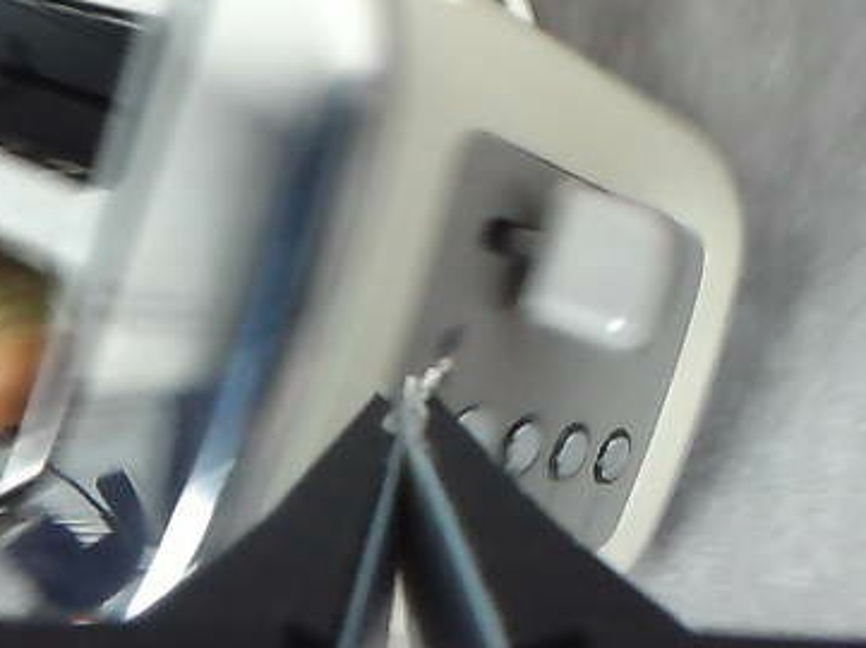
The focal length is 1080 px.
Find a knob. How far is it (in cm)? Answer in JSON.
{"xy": [598, 270], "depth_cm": 19.4}
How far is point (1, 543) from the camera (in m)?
0.208
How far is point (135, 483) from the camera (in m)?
0.190
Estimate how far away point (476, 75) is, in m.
0.200
